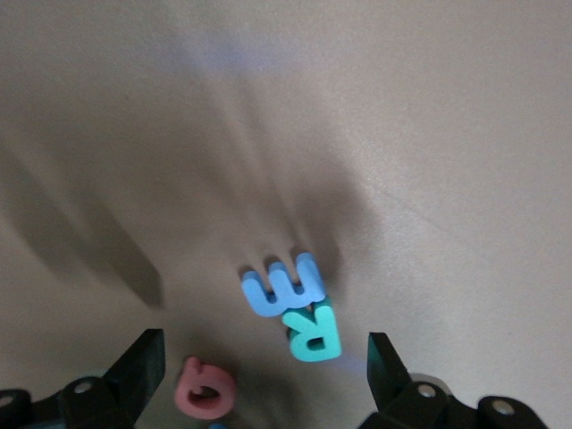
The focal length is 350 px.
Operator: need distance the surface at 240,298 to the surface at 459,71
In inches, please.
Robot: Roughly 5.5 in in a straight line.
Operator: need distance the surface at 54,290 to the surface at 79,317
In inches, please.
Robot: Roughly 0.7 in in a straight line.
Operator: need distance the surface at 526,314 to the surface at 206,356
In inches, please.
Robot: Roughly 6.8 in in a straight line.
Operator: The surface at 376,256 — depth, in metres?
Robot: Approximately 0.167 m.
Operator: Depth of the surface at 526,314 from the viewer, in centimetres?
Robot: Roughly 18.2 cm.
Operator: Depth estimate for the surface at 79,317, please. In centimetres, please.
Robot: 17.4 cm.
